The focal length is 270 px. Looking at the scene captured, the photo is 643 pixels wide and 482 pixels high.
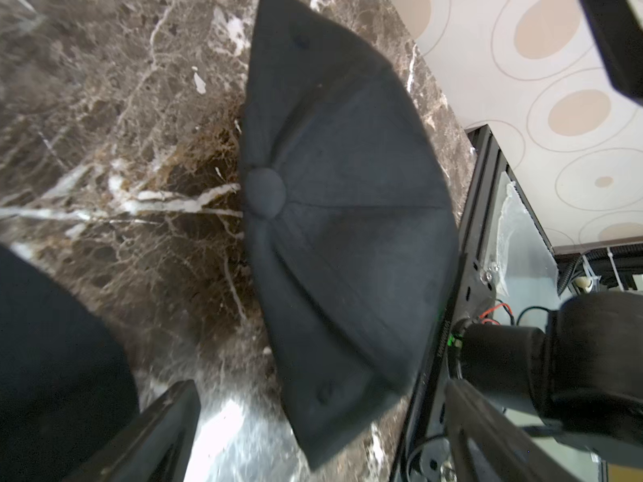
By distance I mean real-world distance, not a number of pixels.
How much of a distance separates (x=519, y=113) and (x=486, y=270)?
0.223 metres

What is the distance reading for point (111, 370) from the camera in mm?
113

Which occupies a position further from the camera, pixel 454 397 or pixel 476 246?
pixel 476 246

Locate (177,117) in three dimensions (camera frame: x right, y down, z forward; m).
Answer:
(-0.078, -0.063, 0.145)

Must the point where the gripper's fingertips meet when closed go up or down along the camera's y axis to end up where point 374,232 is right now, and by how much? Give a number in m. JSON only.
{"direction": "up", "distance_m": 0.053}

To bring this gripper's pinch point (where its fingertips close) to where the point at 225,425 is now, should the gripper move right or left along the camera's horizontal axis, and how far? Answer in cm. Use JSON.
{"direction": "left", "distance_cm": 4.8}

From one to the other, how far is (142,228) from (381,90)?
0.409 feet

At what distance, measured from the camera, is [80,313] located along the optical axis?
0.358ft

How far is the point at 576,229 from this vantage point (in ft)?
1.490

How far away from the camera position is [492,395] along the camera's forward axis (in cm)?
21.7

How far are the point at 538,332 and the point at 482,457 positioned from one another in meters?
0.163

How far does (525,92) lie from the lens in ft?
1.172

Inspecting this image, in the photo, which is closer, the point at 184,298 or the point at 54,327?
the point at 54,327

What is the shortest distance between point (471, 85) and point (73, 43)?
0.431 meters

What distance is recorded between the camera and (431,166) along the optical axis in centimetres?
12.0

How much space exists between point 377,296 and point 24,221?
14.0 centimetres

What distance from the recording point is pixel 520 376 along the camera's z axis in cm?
19.8

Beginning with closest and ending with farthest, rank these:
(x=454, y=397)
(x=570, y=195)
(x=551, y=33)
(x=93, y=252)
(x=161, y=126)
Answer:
(x=454, y=397), (x=93, y=252), (x=161, y=126), (x=551, y=33), (x=570, y=195)

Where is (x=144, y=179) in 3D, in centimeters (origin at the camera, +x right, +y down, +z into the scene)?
(-8.7, -2.8, 13.1)

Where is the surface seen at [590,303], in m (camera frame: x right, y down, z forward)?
(0.171, 0.037, 0.172)

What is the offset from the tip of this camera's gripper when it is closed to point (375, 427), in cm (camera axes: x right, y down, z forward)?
(3.9, 7.5, 9.8)

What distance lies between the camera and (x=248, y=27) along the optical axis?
0.590ft

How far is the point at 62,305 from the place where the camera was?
0.106 metres

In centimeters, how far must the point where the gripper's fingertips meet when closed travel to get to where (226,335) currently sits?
6.9

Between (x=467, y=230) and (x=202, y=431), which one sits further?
(x=467, y=230)

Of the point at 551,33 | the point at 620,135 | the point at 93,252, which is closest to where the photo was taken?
the point at 93,252

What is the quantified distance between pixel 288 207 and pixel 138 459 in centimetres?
7.6
